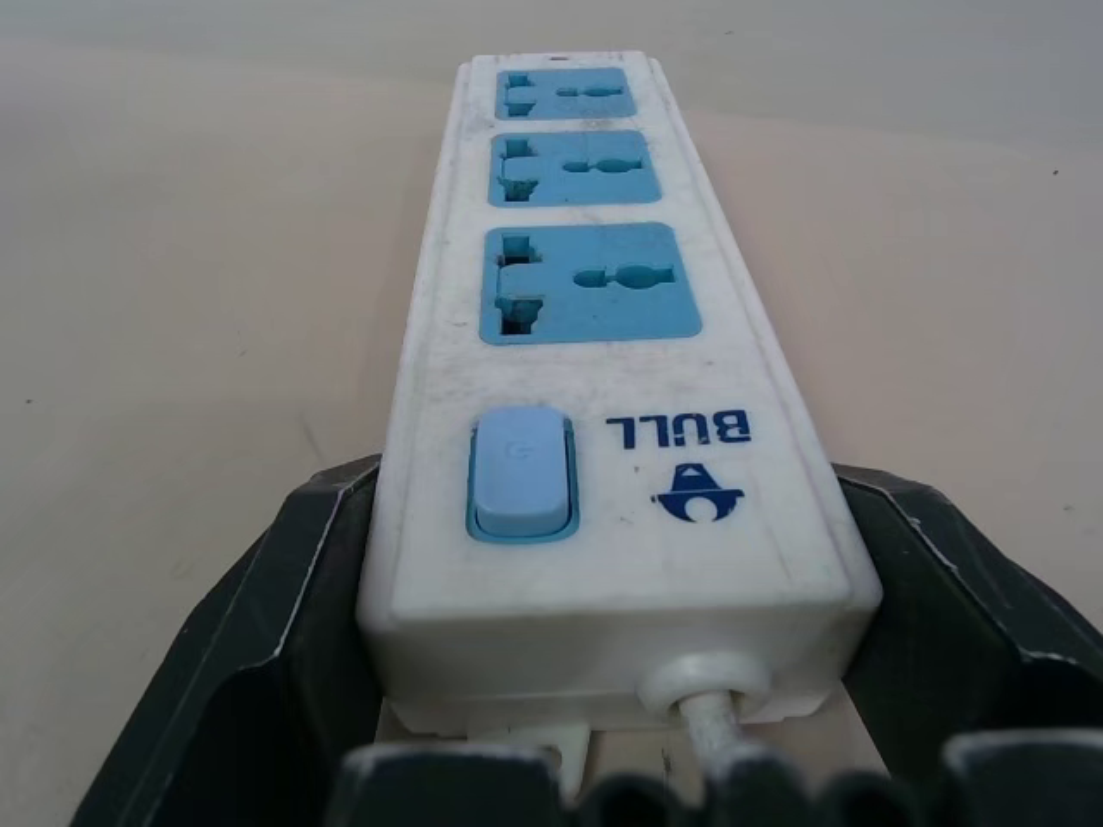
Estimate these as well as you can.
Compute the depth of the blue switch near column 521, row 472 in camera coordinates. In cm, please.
About 7.6 cm
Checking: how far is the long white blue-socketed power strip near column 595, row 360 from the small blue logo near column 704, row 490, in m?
About 0.025 m
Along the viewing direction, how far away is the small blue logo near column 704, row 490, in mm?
About 77 mm
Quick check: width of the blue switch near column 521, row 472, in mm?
About 12 mm
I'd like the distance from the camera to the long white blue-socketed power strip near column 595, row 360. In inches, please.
About 3.7 in
